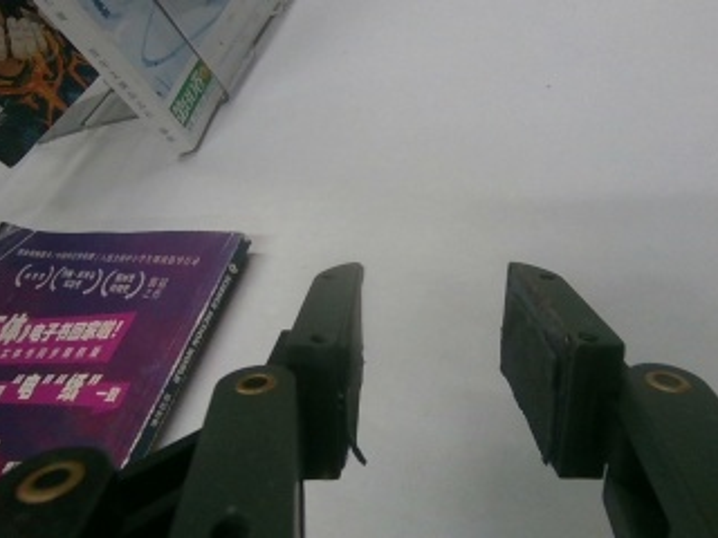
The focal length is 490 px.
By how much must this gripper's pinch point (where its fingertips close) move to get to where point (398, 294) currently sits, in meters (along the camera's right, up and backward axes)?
(-0.002, 0.000, -0.063)

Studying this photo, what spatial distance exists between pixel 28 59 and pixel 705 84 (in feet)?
1.246

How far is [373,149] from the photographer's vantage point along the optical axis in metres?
0.226

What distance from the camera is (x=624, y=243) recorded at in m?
0.147

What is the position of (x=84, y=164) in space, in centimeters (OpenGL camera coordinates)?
(-19.7, 7.5, -36.2)

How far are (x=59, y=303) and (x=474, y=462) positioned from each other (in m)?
0.210

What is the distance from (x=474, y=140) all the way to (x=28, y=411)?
0.708 feet

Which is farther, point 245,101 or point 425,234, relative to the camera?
point 245,101

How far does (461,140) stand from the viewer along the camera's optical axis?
204 millimetres

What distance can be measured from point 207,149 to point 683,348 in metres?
0.261

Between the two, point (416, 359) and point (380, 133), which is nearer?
point (416, 359)

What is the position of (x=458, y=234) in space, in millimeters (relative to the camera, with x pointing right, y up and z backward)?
(37, 13, -178)

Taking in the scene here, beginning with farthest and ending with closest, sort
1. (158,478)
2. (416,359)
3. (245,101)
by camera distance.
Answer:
(245,101) → (416,359) → (158,478)

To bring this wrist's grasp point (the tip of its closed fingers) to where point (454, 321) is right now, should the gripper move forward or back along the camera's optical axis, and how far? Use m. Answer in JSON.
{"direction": "forward", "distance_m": 0.047}

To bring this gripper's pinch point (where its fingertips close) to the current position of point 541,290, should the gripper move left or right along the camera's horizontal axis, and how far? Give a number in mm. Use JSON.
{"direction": "right", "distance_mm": 18}

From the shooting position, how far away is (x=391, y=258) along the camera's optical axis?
18.5cm

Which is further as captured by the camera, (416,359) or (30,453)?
(30,453)

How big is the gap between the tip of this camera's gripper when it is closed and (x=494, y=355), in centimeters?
4.7

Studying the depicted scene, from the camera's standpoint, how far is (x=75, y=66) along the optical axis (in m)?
0.344

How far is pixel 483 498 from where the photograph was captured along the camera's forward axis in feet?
0.413

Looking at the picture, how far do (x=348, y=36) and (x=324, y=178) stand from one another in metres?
0.120

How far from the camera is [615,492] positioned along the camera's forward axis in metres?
0.068

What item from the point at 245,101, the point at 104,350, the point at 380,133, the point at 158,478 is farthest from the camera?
the point at 245,101

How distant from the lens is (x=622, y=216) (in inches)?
5.99

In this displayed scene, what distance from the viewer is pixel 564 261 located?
153 millimetres

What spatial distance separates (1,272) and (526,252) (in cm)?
27.7

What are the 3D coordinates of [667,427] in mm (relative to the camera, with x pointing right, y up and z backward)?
(39, -20, -59)
